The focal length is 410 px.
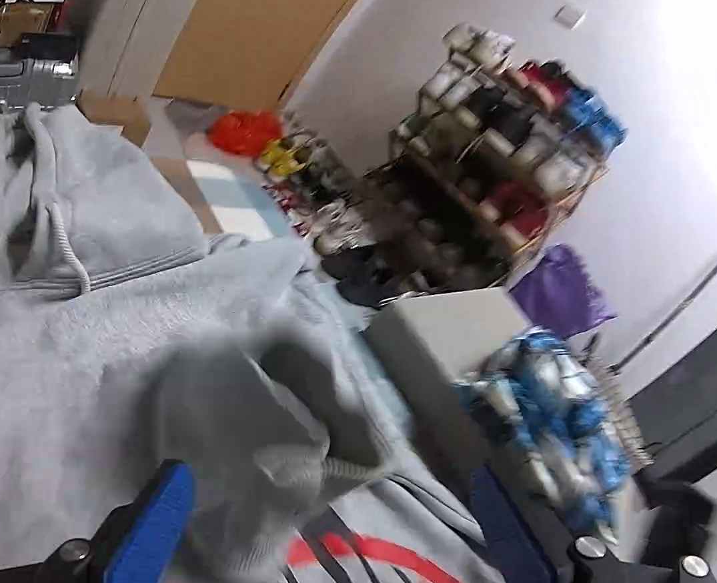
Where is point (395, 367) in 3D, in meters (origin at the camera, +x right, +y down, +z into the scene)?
(0.033, 0.065, 0.351)

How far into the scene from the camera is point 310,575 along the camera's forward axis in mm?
200

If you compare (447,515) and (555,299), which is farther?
(555,299)

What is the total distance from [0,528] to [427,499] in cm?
28.5

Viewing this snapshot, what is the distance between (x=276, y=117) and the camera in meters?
1.610

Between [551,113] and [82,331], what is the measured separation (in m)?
1.281

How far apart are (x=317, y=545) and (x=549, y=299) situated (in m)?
1.085

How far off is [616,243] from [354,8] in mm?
1592

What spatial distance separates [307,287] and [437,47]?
1661 millimetres

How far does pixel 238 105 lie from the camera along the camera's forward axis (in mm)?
1854

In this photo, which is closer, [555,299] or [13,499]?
[13,499]

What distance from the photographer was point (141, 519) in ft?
0.235

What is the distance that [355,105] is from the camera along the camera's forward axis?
6.015ft

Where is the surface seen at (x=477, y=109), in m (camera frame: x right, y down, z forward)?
(0.372, -0.575, 1.152)

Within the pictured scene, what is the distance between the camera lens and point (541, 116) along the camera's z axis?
1094mm

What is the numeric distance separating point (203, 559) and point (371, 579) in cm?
11.5

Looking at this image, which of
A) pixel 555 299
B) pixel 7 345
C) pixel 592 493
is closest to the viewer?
pixel 7 345

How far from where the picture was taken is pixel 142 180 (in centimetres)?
30.1

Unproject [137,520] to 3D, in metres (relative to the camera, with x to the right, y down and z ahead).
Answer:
(-0.049, 0.049, 0.071)

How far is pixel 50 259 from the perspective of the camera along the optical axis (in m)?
0.224

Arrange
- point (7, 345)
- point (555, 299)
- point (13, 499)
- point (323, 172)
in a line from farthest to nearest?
1. point (323, 172)
2. point (555, 299)
3. point (7, 345)
4. point (13, 499)

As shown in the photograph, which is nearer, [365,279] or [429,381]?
[429,381]

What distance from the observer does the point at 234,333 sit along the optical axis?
0.279 m
